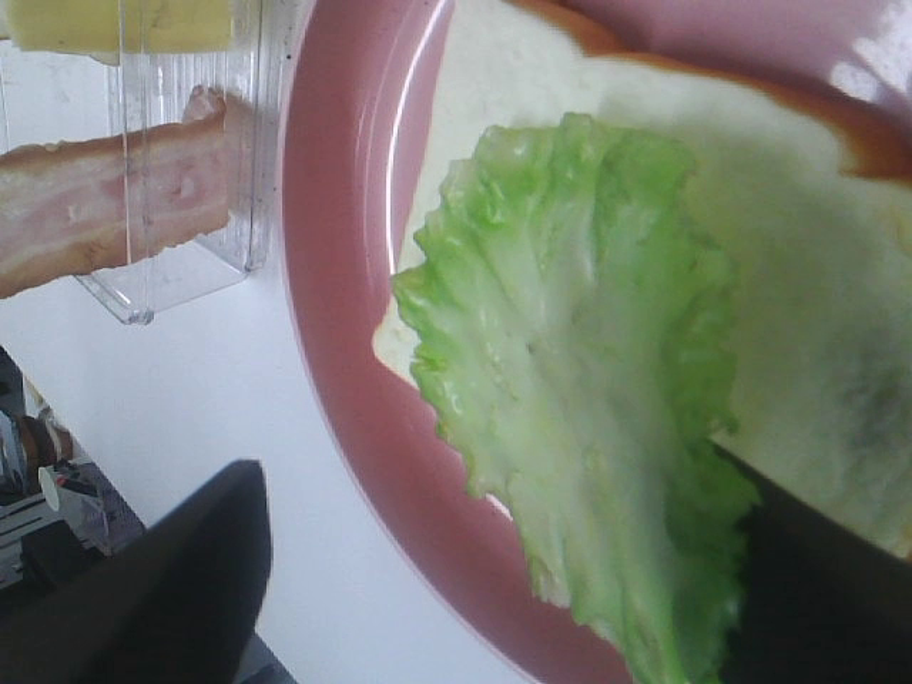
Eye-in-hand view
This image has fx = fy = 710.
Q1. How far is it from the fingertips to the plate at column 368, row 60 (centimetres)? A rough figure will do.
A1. 13

